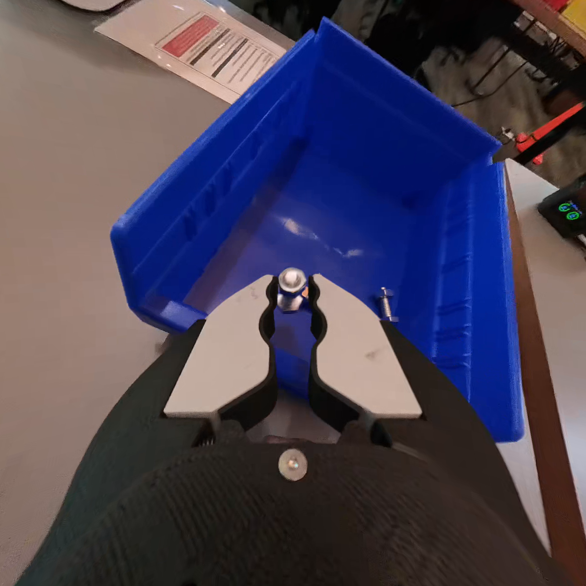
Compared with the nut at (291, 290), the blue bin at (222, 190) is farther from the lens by 3.7 centimetres.
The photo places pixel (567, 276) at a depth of 37.1 centimetres.
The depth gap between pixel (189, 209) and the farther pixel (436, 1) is 106.9 centimetres.
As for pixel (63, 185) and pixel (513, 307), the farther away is pixel (63, 185).
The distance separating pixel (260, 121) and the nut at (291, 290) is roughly 13.4 centimetres.
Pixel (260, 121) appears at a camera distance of 17.9 centimetres.
